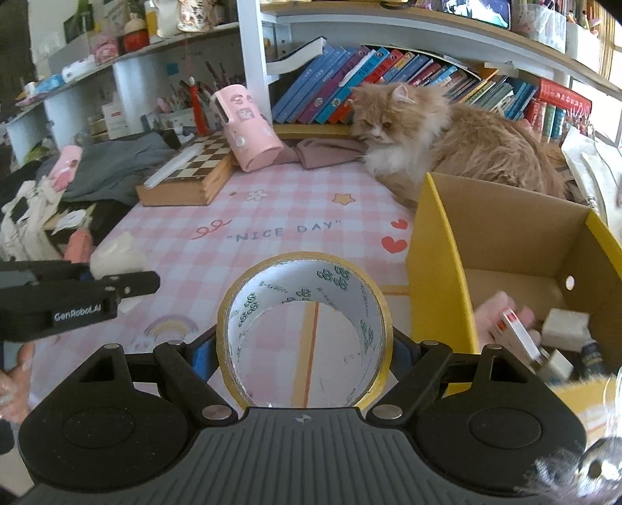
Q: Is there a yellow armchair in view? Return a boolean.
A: False
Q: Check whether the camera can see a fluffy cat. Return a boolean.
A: True
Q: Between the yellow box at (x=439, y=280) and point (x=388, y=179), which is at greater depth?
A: point (x=388, y=179)
